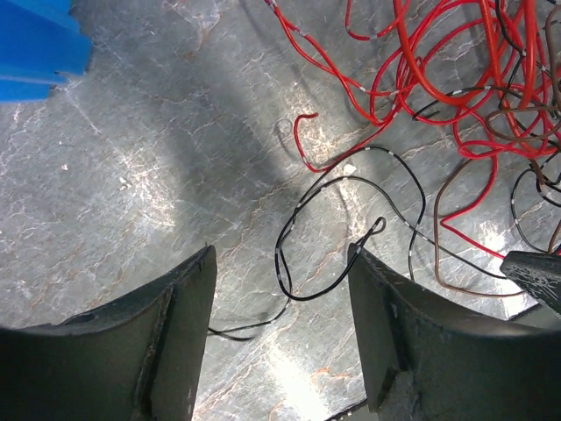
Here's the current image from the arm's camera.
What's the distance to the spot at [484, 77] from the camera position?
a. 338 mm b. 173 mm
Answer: b
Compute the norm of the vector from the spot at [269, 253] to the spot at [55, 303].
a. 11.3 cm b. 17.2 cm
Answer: a
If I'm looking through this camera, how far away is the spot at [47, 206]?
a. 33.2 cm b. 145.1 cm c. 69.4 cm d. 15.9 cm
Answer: d
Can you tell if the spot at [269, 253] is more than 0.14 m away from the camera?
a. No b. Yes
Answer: b
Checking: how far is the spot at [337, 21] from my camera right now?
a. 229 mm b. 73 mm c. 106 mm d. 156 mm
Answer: d
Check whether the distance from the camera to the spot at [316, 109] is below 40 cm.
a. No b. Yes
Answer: b
